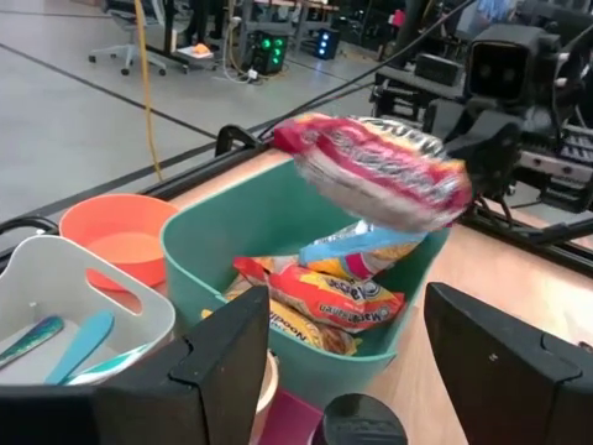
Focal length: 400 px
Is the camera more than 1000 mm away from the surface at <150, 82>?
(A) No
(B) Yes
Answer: (B) Yes
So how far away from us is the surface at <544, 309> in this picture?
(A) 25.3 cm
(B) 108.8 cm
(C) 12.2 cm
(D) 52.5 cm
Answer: (D) 52.5 cm
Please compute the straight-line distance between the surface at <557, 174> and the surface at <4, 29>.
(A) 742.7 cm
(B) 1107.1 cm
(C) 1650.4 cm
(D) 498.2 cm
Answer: (D) 498.2 cm
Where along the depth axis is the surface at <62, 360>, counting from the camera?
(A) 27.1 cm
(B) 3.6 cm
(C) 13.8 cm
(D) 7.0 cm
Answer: (A) 27.1 cm
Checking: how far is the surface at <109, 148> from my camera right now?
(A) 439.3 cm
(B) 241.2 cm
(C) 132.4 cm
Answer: (B) 241.2 cm
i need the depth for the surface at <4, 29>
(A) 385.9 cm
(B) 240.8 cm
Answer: (A) 385.9 cm
